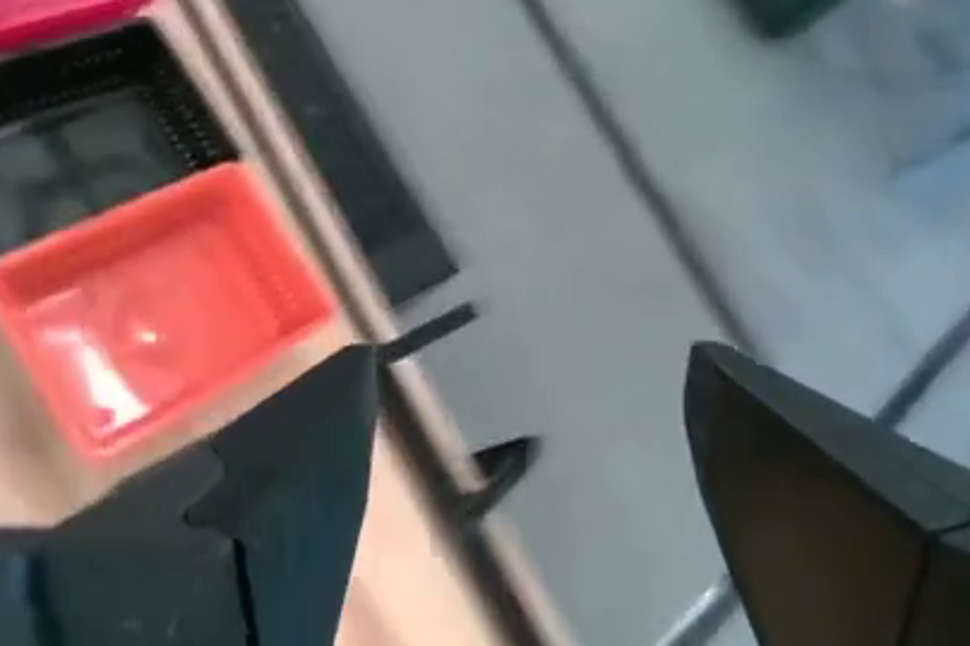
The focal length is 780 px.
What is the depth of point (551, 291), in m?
1.801
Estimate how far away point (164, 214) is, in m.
0.452
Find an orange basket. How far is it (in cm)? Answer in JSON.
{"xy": [150, 325], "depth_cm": 46.2}
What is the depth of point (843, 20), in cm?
303.5
